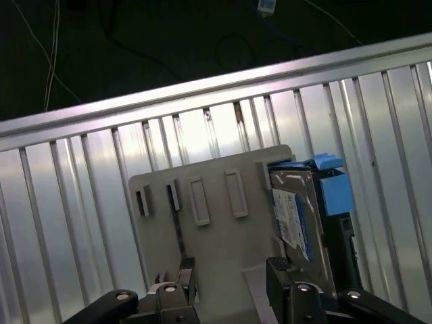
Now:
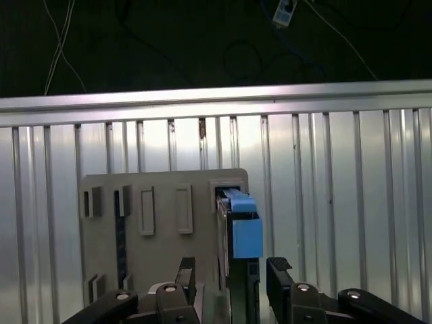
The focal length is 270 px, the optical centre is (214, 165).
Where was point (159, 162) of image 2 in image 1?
[201, 152]
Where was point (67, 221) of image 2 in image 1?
[120, 226]
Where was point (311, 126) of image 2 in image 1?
[343, 93]
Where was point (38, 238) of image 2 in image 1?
[94, 248]
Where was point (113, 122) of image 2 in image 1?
[149, 120]
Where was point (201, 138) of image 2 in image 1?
[238, 122]
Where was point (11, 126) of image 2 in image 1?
[48, 141]
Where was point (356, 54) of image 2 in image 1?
[345, 29]
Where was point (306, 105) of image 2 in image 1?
[335, 73]
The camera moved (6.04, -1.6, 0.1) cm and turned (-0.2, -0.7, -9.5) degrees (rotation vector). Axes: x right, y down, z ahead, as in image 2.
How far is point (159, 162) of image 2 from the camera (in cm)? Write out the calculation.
In image 1: (201, 152)
Lens distortion: small
Corrected for the turn = (201, 152) rotated by (0.2, 0.7, 9.5) degrees = (207, 149)
Shift in x = 207 - 159 = 48 px
Pixels from centre = 207 - 214 = -7 px
Depth = (focal length · move right - pixels from centre · move ahead) / shift = (270 · 6.04 - (-7) · 0.1) / 48 = (1630.8 - (-0.7)) / 48 = 1631.5 / 48 = 34.0 cm
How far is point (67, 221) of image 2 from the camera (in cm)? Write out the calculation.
In image 1: (120, 226)
Lens distortion: small
Corrected for the turn = (120, 226) rotated by (0.2, 0.7, 9.5) degrees = (115, 209)
Shift in x = 115 - 67 = 48 px
Pixels from centre = 115 - 214 = -99 px
Depth = (focal length · move right - pixels from centre · move ahead) / shift = (270 · 6.04 - (-99) · 0.1) / 48 = (1630.8 - (-9.9)) / 48 = 1640.7 / 48 = 34.2 cm
